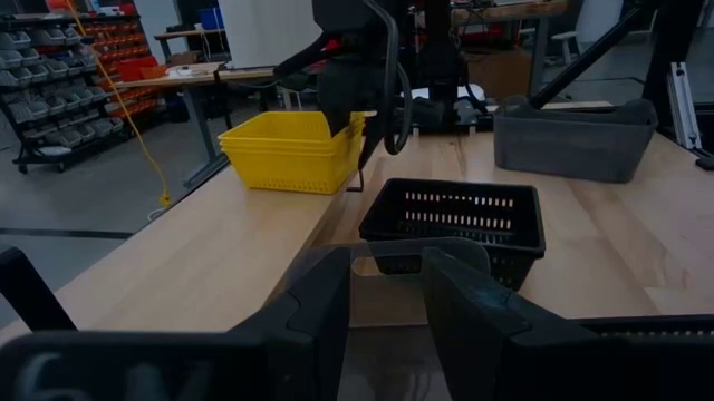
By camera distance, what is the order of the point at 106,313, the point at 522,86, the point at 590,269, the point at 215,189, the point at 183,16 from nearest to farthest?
the point at 106,313 → the point at 590,269 → the point at 215,189 → the point at 522,86 → the point at 183,16

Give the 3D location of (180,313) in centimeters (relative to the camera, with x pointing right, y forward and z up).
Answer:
(-14.1, 28.1, -8.6)

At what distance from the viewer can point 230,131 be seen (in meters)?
0.450

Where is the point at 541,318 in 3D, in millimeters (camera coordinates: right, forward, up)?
(33, 65, -21)

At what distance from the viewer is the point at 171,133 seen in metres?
4.048

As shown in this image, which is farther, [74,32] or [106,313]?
[74,32]

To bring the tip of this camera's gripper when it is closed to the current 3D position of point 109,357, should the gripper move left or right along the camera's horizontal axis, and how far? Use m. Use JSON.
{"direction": "left", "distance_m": 0.033}

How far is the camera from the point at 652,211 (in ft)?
1.396

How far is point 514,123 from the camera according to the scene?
516 millimetres

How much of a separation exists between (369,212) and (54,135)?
4.268 metres

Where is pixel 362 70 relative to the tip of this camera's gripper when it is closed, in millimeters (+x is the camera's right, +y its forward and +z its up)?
(-8, 219, 140)

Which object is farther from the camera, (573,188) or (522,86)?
(522,86)

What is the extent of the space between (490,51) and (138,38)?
4.058 metres

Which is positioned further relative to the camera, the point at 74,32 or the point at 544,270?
the point at 74,32

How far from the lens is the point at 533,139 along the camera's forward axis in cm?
51.5

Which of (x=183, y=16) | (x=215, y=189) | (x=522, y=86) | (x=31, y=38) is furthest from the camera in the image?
(x=183, y=16)

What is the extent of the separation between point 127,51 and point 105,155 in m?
1.355

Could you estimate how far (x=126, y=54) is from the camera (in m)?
4.088

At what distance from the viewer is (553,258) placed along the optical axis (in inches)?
14.38

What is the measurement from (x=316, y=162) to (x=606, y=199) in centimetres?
36.7

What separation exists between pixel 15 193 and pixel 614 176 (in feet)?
13.260

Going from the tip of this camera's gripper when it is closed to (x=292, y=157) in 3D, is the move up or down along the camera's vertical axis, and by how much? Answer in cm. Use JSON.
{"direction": "up", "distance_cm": 7.2}

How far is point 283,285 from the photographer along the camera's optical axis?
0.310 meters

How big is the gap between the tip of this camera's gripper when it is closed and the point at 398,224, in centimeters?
31.9

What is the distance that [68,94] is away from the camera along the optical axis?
11.636ft

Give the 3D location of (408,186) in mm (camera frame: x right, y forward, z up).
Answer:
(56, 413, 20)

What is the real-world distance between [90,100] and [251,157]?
4229 mm
